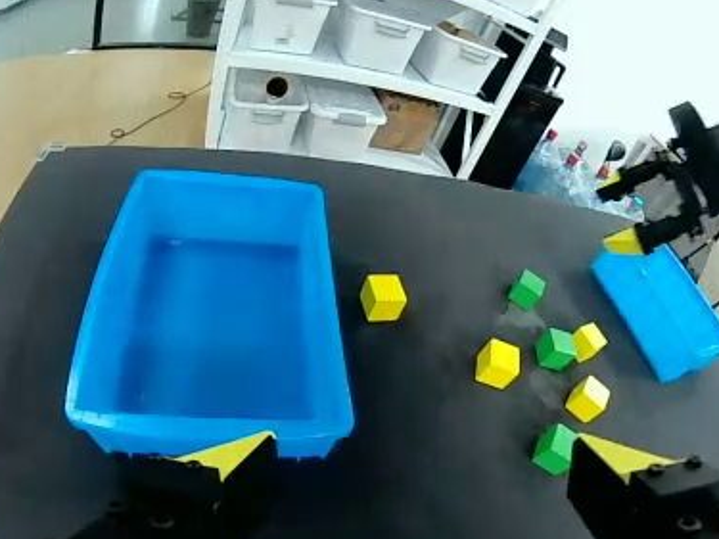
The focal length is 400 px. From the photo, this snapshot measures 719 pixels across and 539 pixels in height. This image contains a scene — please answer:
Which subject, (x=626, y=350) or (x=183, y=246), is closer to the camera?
(x=183, y=246)

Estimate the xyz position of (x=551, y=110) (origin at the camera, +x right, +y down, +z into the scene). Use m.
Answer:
(0.887, -0.783, 1.672)

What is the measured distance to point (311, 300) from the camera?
1.006ft

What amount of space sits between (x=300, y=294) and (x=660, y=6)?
8.664 ft

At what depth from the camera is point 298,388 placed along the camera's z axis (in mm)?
293

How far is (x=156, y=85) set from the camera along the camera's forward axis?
1.997 meters

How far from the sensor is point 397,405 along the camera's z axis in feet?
1.012

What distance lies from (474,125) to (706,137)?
1640 millimetres

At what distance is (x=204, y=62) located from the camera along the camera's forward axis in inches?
92.76

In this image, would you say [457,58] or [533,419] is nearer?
[533,419]

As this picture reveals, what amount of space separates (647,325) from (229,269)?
0.513 meters

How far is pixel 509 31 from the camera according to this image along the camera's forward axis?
1516 mm

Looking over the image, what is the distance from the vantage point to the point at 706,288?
1408 mm

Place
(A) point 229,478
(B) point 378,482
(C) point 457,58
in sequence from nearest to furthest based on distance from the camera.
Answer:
1. (A) point 229,478
2. (B) point 378,482
3. (C) point 457,58

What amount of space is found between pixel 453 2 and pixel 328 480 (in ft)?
6.445

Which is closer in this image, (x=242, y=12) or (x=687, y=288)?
(x=687, y=288)

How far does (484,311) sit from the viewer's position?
0.413 m

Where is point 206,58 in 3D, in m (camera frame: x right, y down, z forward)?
(-1.116, -1.458, 2.403)

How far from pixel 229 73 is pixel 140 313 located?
1284 mm

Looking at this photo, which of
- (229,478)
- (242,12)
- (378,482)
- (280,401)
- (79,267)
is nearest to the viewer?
(229,478)

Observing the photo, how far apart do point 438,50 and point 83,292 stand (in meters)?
1.442

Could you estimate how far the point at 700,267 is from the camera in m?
1.439

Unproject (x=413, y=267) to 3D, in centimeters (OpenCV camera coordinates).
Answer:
(5.7, -0.2, 43.1)
